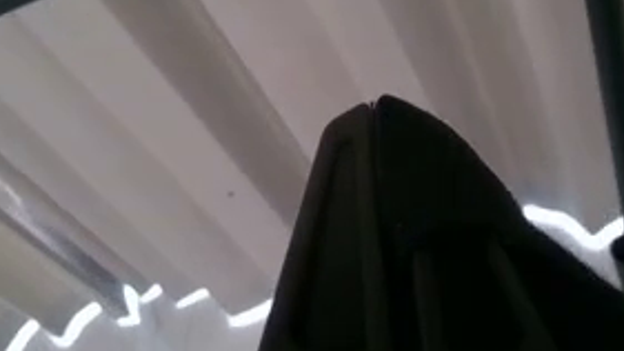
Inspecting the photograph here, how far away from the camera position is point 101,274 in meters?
1.402

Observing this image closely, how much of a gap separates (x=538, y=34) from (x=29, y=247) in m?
0.967

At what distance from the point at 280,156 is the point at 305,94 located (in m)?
0.144

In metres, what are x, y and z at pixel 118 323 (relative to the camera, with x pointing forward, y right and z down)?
(1.645, -0.435, 0.332)

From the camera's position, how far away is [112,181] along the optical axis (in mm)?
1170

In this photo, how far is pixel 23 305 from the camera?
150.0 cm

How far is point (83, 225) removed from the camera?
1274 millimetres

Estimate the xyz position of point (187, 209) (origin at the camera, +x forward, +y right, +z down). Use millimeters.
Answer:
(1243, -212, 58)

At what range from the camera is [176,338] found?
5.109ft

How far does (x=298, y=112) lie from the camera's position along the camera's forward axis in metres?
1.044

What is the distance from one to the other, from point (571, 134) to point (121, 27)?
679 mm

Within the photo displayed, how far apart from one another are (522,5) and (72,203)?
2.560 ft

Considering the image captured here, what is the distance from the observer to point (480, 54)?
3.243 feet

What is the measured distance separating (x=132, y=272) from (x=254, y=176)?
397 millimetres

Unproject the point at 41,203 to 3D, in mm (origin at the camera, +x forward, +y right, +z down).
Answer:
(1212, -452, 46)

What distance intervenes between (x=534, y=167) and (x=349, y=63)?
399 mm

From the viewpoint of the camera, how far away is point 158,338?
157.6cm

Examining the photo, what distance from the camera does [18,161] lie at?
3.685 feet
